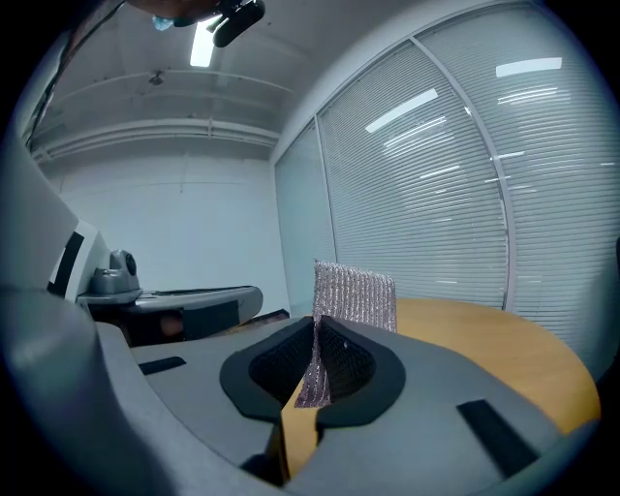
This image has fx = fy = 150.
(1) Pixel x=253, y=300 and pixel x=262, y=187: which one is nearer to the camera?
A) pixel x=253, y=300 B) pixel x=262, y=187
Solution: A)
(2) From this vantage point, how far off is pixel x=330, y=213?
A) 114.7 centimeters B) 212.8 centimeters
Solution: A)
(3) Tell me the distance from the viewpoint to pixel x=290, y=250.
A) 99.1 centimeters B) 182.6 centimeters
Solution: B)
